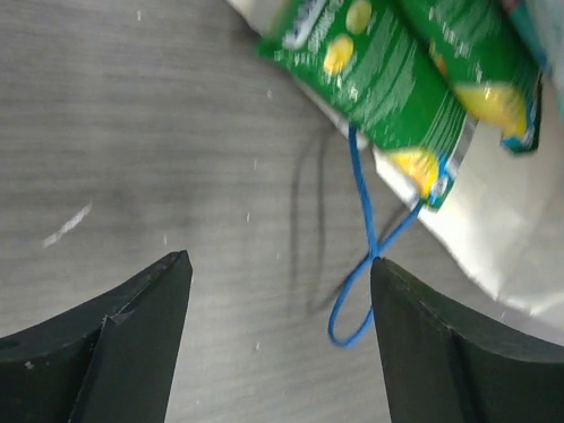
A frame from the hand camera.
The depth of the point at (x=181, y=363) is 21.9 cm.
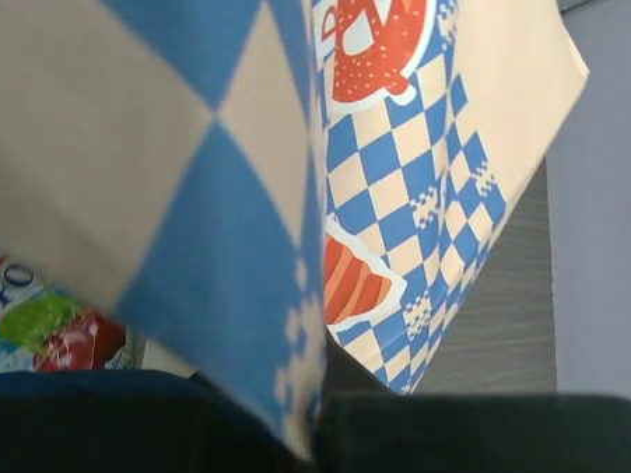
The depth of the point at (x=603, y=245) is 52.1 cm.
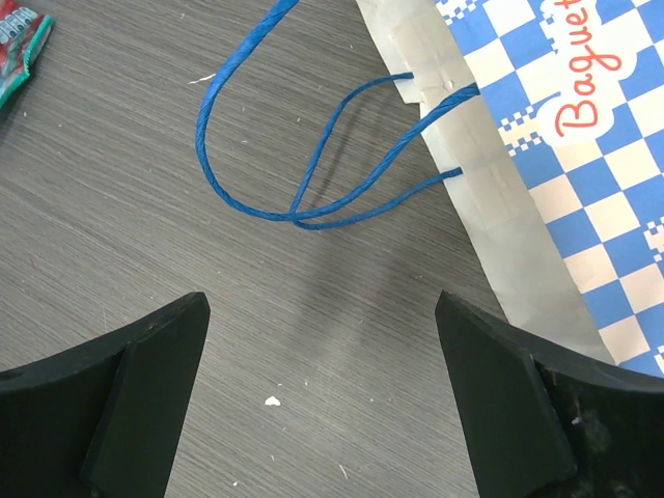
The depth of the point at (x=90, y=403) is 7.7 cm.
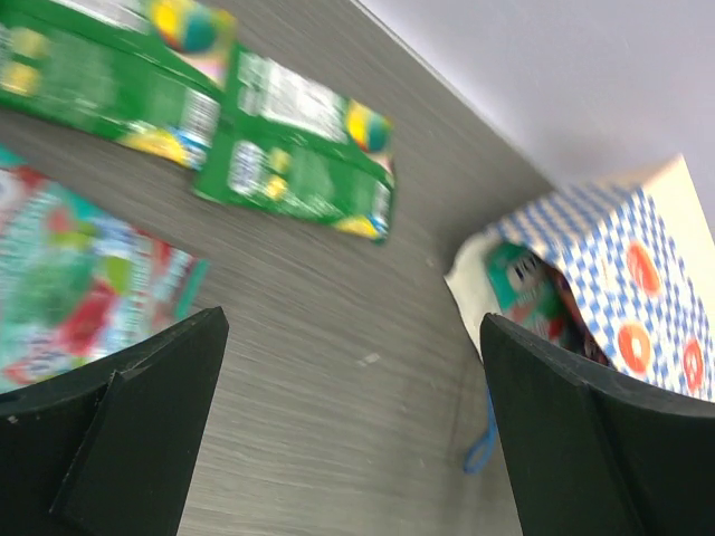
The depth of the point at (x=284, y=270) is 35.8 cm.
